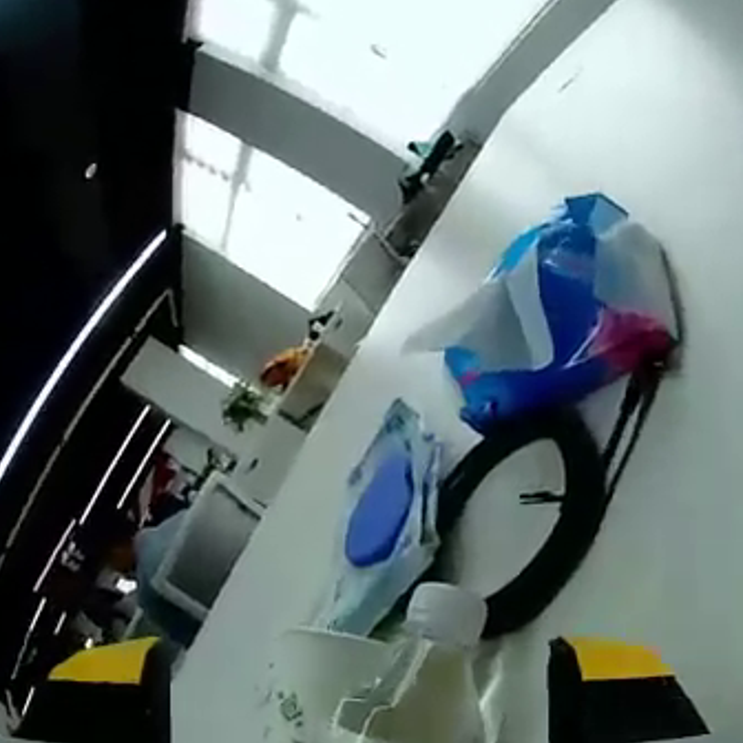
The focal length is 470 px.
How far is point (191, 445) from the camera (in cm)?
538.2
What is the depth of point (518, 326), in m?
0.236
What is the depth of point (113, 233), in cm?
391.9
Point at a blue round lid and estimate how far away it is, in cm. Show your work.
Pixel: (381, 514)
Edge pixels: (355, 565), (408, 460)
Size in pixels = √((408 − 355)² + (565 − 460)²) = 118 px
Physical size ≈ 9.2 cm
Distance = focal length × physical size / size in pixels = 470 × 9.2 / 118 = 36.6 cm
